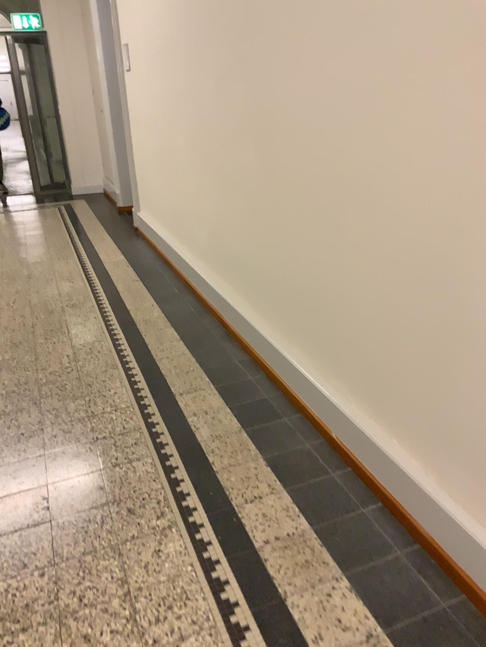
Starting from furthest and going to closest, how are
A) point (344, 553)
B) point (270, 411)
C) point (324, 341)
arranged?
point (270, 411) → point (324, 341) → point (344, 553)

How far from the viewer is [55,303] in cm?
381

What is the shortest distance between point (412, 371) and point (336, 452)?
618 mm

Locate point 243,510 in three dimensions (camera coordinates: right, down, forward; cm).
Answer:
(0, 67, 185)

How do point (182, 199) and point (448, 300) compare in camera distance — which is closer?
point (448, 300)

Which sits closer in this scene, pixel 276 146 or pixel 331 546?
pixel 331 546

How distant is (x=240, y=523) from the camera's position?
1.80 meters

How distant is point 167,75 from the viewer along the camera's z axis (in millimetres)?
3777

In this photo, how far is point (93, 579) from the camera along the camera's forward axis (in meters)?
1.62

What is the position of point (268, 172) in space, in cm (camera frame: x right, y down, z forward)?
(12, -65, 239)

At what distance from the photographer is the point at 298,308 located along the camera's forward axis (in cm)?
235

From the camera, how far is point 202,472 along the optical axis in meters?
2.05

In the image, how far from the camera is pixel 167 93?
3.85 m

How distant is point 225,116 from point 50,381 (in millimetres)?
1648

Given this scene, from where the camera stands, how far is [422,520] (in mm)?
1654

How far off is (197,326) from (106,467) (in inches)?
52.7

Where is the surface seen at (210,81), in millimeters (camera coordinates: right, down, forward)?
(-173, -1284, 2918)

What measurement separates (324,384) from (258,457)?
0.41 meters

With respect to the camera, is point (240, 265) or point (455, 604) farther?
point (240, 265)

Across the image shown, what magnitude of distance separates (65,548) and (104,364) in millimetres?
1300

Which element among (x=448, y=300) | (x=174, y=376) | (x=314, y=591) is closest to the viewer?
(x=448, y=300)

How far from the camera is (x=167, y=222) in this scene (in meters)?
4.62

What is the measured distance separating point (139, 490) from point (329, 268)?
109cm
